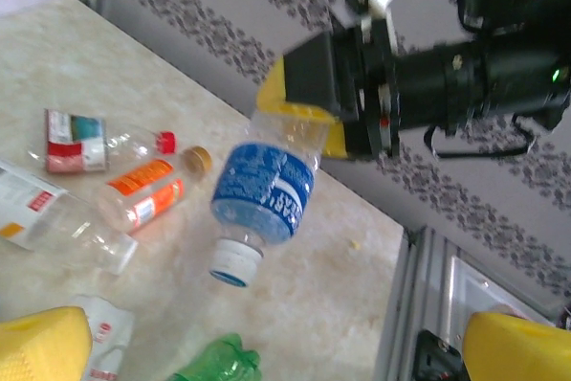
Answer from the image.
Would the green bottle near (221, 377) have to move left to line up with the gripper? Answer yes or no.
No.
Does a 200 mm forward stroke of the gripper carry the fingertips past the green bottle near (221, 377)? Answer yes or no.
Yes.
If the green bottle near (221, 377) is your reference, is the barcode bottle near (266, 179) up or down in this image?
up
If the gripper moves 300 mm straight forward, do its fingertips undershoot the position level with the barcode bottle near (266, 179)? Answer yes or no.
No.
